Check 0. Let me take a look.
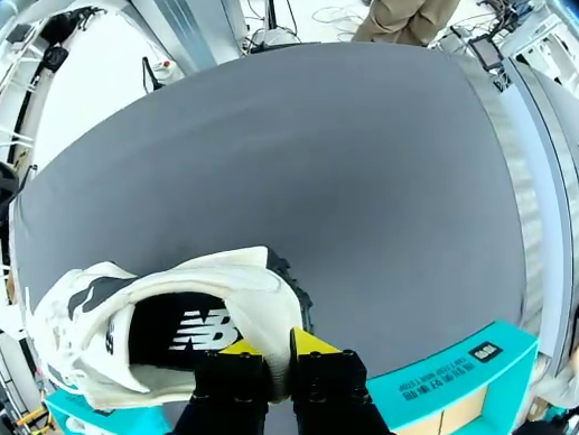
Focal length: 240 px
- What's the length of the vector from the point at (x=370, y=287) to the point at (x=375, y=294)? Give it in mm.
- roughly 15 mm
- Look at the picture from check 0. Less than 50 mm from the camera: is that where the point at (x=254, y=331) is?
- nope
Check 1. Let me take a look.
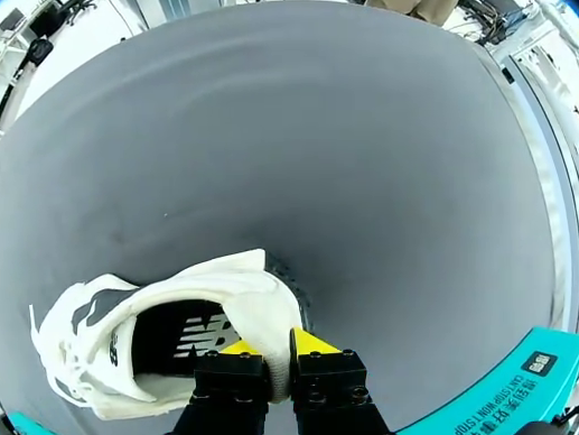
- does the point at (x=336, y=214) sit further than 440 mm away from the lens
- nope
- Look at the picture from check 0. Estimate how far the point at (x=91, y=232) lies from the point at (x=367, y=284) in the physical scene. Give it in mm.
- My estimate is 555 mm.
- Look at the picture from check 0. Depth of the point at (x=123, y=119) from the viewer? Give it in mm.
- The depth is 400 mm.
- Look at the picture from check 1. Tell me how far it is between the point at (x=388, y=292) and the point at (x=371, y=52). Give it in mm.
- ~316 mm
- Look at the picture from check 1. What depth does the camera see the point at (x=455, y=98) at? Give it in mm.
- The depth is 270 mm.
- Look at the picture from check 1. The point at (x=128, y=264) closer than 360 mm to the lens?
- yep
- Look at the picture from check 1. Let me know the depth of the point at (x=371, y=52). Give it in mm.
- Looks like 264 mm.
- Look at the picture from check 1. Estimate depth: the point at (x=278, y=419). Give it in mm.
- 171 mm, roughly.
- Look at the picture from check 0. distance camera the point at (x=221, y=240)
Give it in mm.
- The depth is 364 mm.
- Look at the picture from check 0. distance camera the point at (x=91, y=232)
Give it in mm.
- The camera is 375 mm from the point at (x=91, y=232).
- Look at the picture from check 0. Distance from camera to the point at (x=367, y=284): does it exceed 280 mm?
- yep
